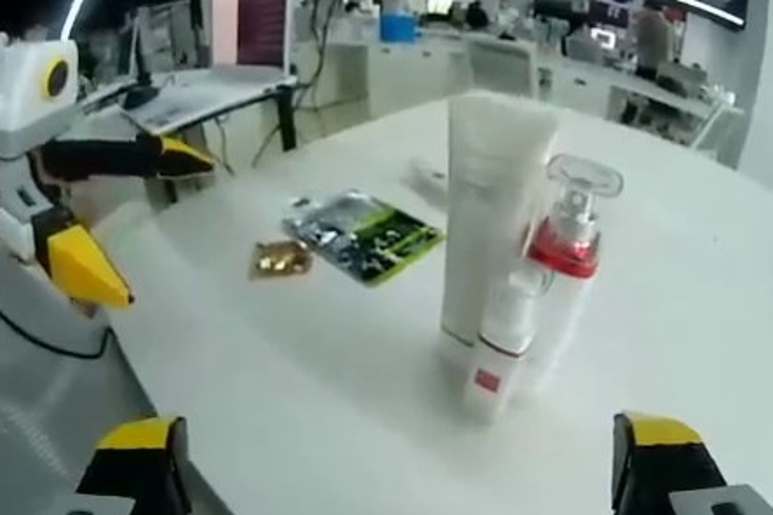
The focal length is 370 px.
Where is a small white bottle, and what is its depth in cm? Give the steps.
Pixel: (505, 334)
Edge pixels: (477, 340), (525, 353)
Size in the image = sqrt((525 - 477)^2 + (353 - 340)^2) = 50 px
Physical size ≈ 2.6 cm
Distance = focal length * physical size / size in the image = 370 * 2.6 / 50 = 19.2 cm
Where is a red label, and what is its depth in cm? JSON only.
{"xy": [490, 381], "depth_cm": 19.9}
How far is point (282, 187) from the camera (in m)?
0.52
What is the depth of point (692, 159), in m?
0.73
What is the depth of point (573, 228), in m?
0.17
